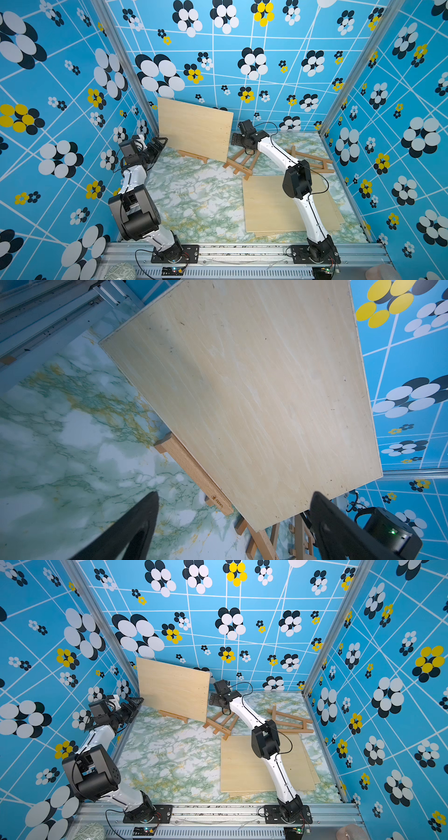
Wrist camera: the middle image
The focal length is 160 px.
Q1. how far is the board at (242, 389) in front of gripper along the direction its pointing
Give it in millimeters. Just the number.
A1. 152

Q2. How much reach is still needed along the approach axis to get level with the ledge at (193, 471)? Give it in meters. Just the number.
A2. 0.142

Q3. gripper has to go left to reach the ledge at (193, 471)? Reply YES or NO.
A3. YES.

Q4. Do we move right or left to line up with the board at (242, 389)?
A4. right

